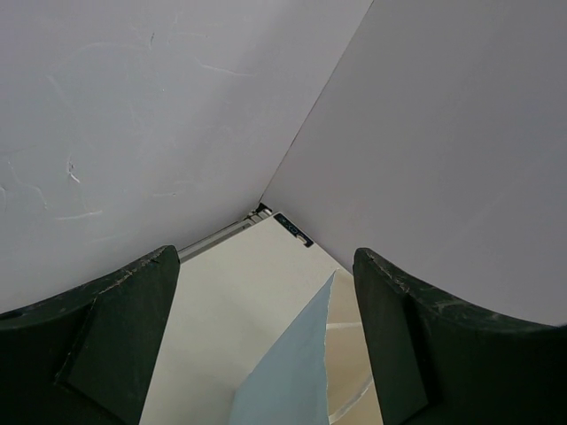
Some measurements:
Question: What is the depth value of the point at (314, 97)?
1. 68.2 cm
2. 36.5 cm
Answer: 1

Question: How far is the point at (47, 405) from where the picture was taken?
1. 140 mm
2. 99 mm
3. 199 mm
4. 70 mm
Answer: 4

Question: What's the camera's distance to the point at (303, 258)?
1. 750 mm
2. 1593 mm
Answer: 1

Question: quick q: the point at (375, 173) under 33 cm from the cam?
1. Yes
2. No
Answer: 2

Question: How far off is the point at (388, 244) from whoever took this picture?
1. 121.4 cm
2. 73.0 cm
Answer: 2

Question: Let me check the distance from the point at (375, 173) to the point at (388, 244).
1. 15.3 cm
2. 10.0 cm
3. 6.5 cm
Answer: 1

